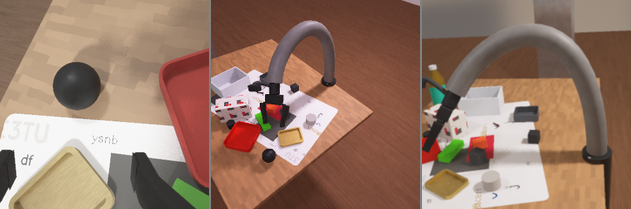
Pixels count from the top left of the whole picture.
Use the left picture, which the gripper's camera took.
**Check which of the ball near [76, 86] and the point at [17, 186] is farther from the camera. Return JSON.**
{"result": "point at [17, 186]"}

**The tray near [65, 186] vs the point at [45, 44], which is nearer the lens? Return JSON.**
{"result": "tray near [65, 186]"}

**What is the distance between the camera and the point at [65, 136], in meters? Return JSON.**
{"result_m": 0.28}

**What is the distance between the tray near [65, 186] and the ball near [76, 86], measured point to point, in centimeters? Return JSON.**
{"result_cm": 12}

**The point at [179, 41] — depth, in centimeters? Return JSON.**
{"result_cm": 28}

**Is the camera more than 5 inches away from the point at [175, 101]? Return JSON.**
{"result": true}

